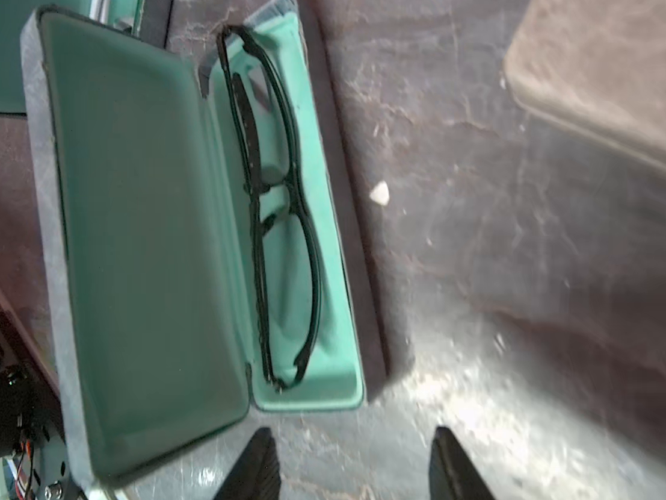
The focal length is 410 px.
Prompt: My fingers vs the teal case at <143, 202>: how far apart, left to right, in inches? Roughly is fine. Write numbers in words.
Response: left three inches

